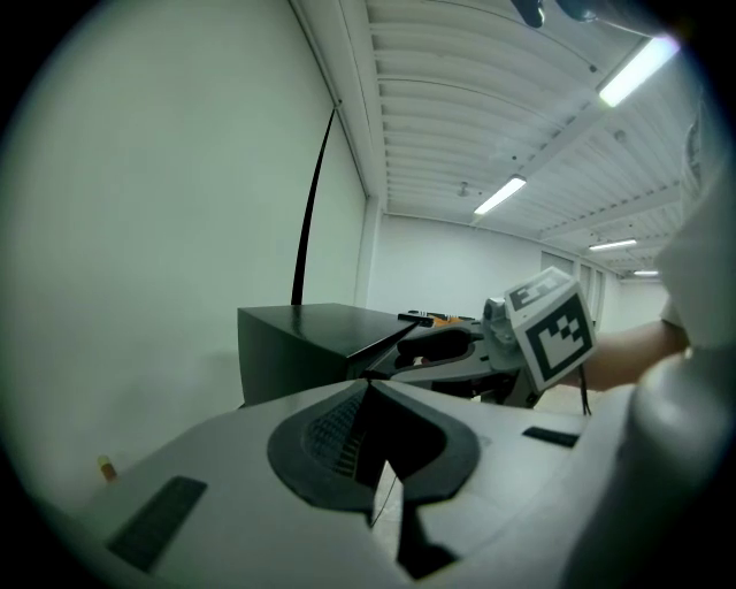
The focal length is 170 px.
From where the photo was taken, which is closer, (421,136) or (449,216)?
(421,136)

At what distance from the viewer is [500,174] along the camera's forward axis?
185.9 cm

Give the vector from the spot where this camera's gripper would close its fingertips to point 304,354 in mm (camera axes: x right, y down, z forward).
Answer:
(-101, 35, 130)

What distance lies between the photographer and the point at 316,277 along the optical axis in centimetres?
134.0

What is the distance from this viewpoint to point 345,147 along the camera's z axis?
145.8 cm

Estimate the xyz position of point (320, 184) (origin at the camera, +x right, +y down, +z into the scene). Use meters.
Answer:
(-0.348, -0.817, 1.137)

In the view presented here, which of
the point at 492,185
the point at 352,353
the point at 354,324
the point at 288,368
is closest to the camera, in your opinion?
the point at 352,353

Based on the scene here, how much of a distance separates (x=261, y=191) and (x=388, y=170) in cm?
249.6

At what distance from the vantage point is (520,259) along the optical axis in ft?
11.443

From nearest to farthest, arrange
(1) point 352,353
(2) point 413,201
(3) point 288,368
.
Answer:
1. (1) point 352,353
2. (3) point 288,368
3. (2) point 413,201

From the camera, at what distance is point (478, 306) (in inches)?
144.81

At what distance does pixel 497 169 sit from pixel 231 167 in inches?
117.57

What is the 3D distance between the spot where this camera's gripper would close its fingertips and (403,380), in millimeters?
57

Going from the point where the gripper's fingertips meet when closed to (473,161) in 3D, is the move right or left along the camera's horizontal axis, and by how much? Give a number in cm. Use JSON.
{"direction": "right", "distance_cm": 142.9}

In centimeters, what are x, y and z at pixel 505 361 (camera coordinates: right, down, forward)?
(11.6, 5.6, 11.8)

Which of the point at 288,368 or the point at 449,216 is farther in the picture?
the point at 449,216

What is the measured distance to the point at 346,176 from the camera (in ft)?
5.450

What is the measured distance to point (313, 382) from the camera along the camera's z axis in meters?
0.230

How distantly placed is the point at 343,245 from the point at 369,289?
1274 mm

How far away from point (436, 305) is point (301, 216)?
11.511 feet

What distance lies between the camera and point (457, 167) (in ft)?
6.626

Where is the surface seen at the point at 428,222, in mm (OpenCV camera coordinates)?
(1412, -1684, 3745)

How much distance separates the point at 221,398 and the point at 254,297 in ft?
1.556

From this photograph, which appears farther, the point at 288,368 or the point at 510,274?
the point at 510,274

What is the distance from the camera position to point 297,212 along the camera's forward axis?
3.173 feet

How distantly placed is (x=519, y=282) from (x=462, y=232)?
191.9 centimetres

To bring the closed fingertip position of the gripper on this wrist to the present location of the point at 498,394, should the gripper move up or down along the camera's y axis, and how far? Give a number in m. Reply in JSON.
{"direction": "down", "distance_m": 0.045}
